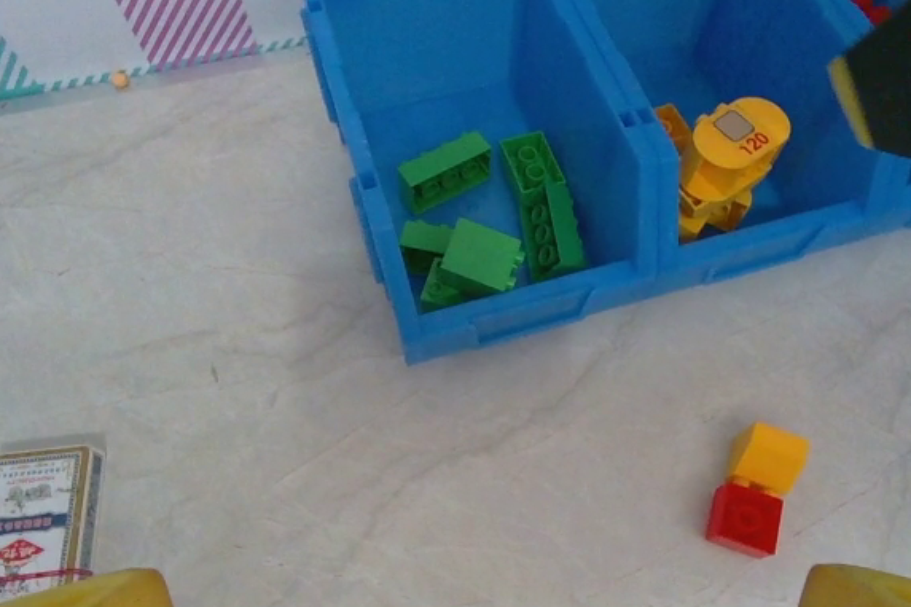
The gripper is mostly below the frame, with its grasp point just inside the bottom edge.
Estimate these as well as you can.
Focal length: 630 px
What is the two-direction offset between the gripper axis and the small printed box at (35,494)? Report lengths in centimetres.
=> left by 24.3 centimetres; down by 14.0 centimetres
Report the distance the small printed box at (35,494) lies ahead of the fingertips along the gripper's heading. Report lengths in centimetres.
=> 20.7 centimetres
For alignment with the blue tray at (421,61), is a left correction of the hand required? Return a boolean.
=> true
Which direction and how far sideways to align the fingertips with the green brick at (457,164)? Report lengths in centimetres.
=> left by 1.4 centimetres
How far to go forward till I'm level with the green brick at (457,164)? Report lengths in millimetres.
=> 362 millimetres
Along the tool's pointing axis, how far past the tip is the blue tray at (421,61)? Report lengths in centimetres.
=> 41.6 centimetres
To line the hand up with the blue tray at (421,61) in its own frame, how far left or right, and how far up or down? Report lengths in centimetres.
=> left by 4.0 centimetres; up by 7.3 centimetres
